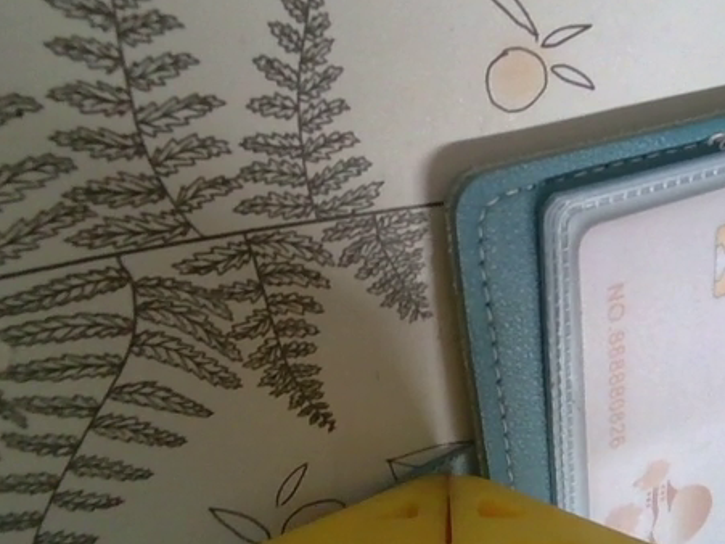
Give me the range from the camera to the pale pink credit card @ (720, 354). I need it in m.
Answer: 0.097m
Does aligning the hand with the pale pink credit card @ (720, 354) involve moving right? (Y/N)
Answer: Y
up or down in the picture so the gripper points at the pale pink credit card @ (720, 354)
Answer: Up
